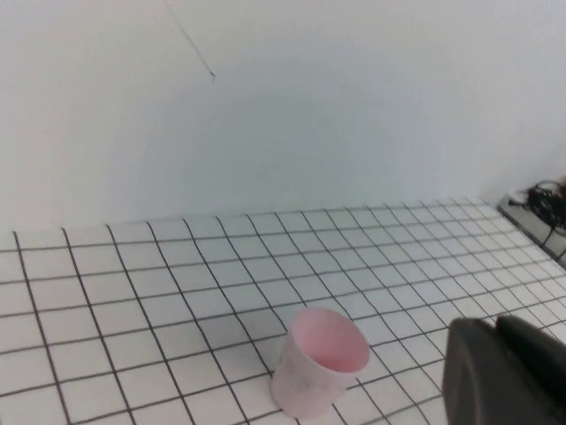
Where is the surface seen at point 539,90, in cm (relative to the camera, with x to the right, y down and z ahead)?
(47.7, -23.6, 98.8)

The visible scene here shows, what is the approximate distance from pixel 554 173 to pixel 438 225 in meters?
0.394

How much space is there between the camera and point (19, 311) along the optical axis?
0.534m

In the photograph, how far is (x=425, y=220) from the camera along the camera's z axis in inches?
40.29

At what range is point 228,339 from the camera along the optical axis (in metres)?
0.593

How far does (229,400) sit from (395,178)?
1.799 feet

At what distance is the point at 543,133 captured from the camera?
1.091 m

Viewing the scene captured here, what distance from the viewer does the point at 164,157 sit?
665mm

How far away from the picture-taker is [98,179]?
0.638 meters

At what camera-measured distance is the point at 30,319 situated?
0.529m

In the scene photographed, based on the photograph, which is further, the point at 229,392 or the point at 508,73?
the point at 508,73

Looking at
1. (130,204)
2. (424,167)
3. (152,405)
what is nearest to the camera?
(152,405)

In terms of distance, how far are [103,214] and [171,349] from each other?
21.3cm

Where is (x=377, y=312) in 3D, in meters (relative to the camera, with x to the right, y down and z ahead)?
(0.133, 0.126, 0.727)

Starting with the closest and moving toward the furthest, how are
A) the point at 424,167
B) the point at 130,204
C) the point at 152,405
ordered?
the point at 152,405 < the point at 130,204 < the point at 424,167

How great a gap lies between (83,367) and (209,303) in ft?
0.544

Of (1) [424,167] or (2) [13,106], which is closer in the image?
(2) [13,106]

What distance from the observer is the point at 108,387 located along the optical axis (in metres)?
0.496

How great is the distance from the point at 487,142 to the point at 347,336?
2.092ft

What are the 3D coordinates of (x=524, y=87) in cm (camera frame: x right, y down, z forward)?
(43.6, -23.5, 95.8)

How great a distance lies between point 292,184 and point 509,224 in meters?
0.584

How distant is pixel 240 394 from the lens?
536 millimetres

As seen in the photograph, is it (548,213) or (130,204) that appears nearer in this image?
(130,204)
